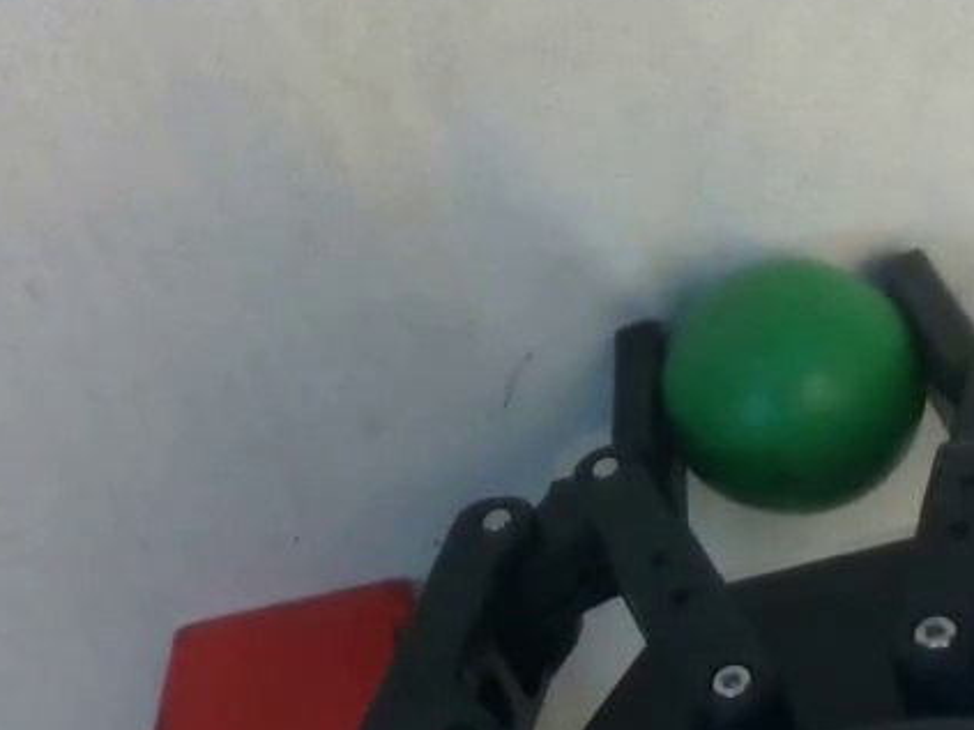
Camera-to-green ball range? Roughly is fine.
Approximately 22 centimeters
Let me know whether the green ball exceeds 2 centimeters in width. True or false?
True
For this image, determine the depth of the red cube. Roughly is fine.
Approximately 27 centimeters
